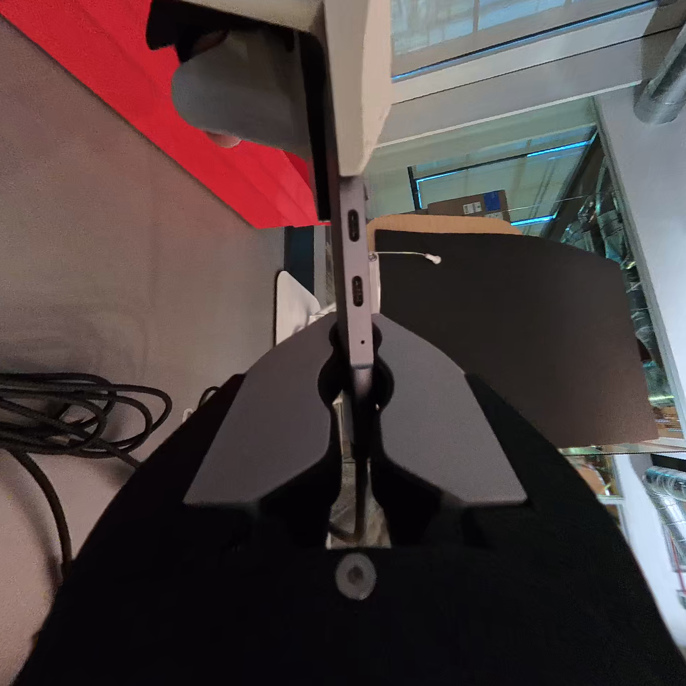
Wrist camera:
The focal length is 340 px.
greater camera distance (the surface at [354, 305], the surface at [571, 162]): The surface at [571, 162].
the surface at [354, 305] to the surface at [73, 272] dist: 8.3 inches.
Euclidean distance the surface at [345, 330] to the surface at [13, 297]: 7.8 inches.
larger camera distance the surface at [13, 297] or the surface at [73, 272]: The surface at [73, 272].
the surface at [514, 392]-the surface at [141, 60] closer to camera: The surface at [141, 60].
